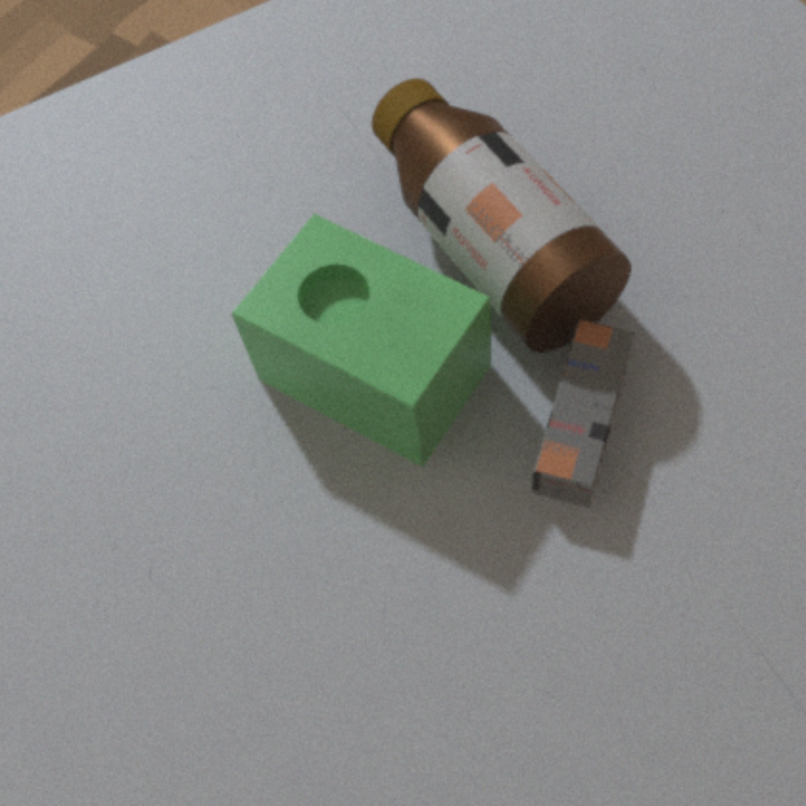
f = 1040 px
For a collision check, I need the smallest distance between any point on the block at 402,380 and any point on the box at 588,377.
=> ~2.8 cm
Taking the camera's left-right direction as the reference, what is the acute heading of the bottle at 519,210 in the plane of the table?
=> ~57°
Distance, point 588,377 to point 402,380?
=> ~6.9 cm
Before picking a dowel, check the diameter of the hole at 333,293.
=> ~2.4 cm
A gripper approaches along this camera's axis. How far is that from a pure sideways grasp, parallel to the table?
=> ~61°
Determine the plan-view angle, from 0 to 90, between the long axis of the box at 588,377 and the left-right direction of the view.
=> ~72°
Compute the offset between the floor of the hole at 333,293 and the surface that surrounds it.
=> ~0.8 cm
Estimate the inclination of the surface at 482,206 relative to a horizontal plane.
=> ~29°
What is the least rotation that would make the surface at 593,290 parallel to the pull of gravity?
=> ~0°
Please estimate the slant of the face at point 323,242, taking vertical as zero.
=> ~90°
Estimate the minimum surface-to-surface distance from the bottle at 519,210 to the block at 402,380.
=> ~0.8 cm
